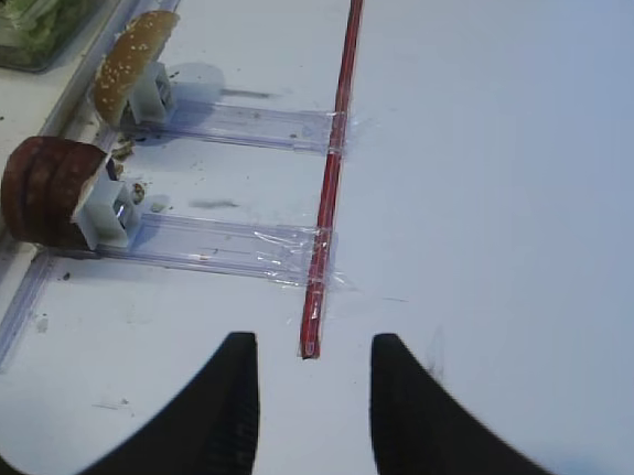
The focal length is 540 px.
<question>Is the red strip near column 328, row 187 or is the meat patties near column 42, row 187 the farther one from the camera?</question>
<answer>the red strip</answer>
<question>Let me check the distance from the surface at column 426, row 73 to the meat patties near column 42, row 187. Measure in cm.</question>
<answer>approximately 29.9 cm</answer>
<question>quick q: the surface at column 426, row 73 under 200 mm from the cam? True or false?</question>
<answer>false</answer>
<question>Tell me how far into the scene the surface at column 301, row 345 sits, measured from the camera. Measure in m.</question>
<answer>approximately 0.303 m</answer>
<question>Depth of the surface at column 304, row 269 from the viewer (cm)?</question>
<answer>approximately 33.1 cm</answer>
